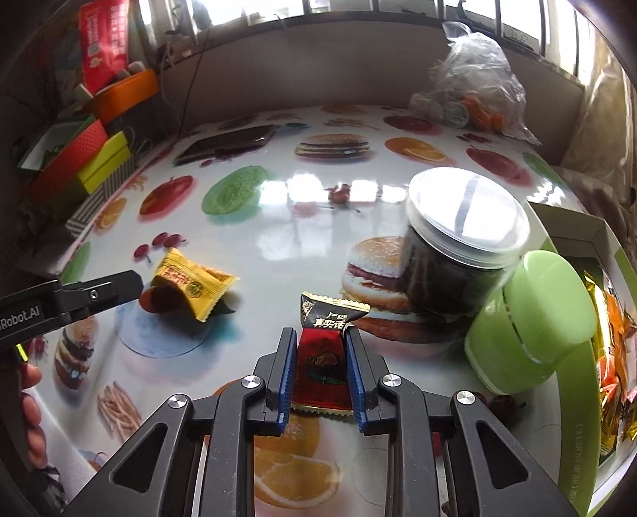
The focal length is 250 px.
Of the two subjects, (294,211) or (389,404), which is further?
(294,211)

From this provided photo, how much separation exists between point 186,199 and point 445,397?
29.3cm

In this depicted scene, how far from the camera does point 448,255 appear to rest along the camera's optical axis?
0.096m

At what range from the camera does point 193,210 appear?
0.228 meters

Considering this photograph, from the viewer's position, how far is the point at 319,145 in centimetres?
28.4

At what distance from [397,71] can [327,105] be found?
172 millimetres

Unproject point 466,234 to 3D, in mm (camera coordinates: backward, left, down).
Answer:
(-90, -63, -15)

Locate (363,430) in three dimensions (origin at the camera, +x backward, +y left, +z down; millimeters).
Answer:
(-65, -14, 50)

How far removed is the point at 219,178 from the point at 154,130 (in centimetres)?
43.9

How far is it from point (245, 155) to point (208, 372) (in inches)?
10.94

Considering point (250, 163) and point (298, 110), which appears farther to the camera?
point (298, 110)

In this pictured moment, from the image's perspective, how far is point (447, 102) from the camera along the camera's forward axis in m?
0.299

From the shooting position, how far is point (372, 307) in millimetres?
141

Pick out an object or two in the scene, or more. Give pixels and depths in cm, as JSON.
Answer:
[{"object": "red candy", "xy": [321, 360], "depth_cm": 10.8}]

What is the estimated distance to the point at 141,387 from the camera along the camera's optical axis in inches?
4.69

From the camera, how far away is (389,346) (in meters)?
0.125

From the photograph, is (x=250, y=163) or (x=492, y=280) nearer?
(x=492, y=280)

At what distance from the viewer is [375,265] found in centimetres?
16.0
